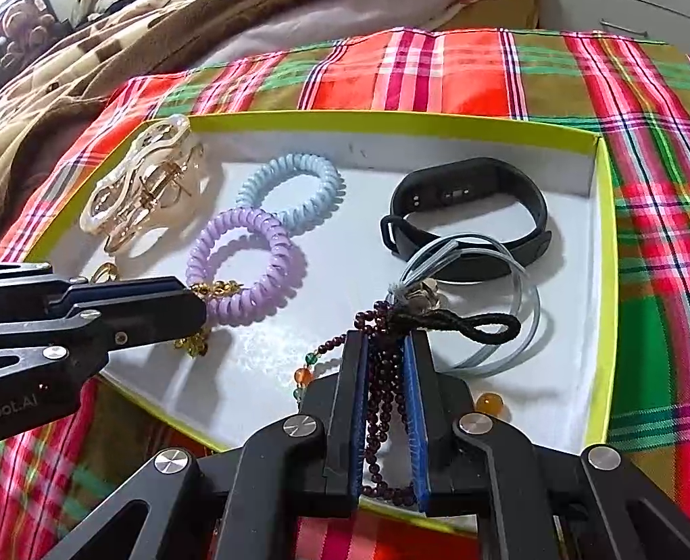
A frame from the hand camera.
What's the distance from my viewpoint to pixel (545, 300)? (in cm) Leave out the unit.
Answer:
13.9
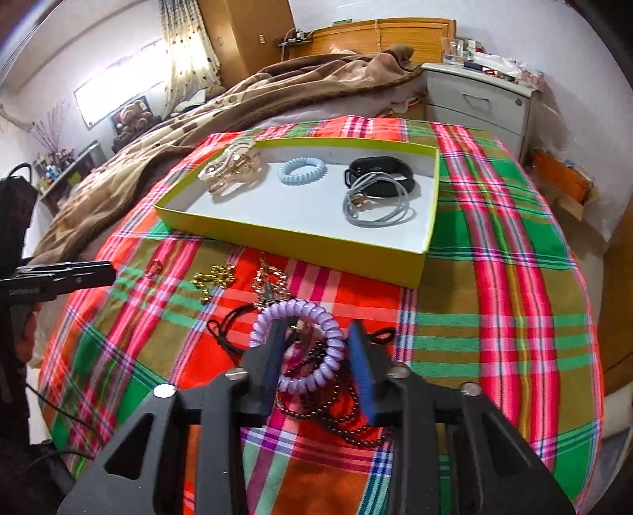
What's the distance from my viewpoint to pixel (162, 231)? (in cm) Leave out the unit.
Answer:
24.9
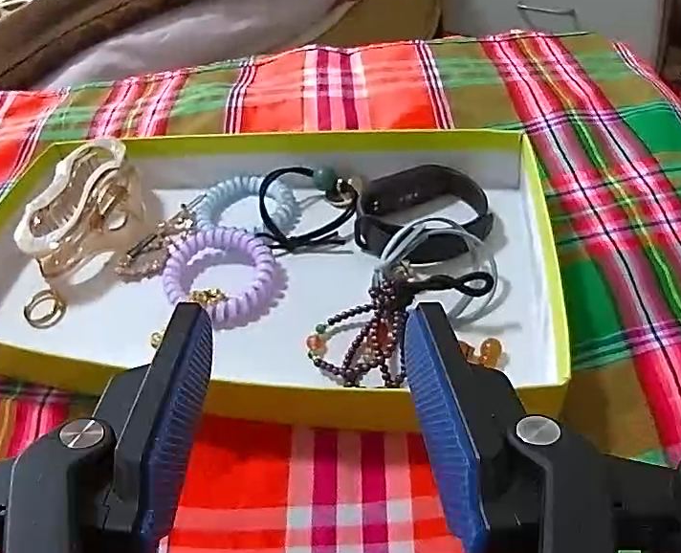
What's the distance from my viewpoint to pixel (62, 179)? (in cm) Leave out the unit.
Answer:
29.1
